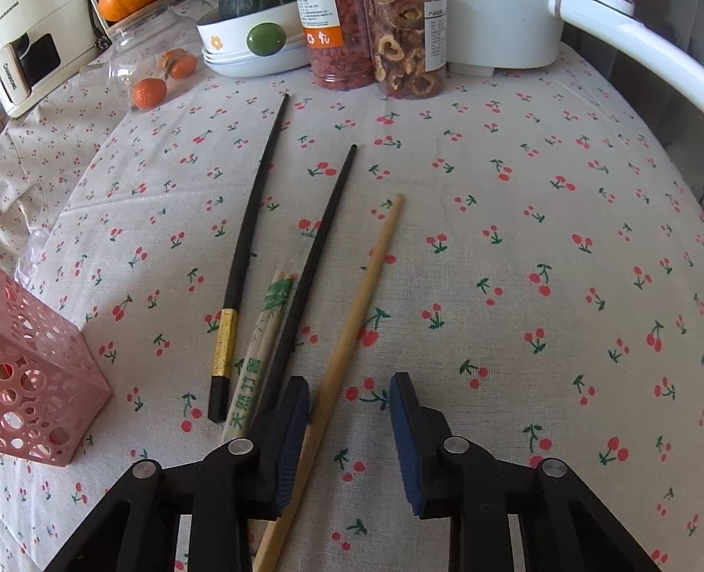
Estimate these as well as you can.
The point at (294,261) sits 158 mm from the camera.
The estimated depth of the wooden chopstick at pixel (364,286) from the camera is 145 mm.
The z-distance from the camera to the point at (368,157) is 187 mm.
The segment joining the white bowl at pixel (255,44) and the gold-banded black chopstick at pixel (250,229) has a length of 158 mm.
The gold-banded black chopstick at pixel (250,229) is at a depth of 168 mm.
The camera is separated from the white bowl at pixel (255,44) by 186 mm.
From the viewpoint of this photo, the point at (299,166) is 190 mm away.
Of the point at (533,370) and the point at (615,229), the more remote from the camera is the point at (615,229).
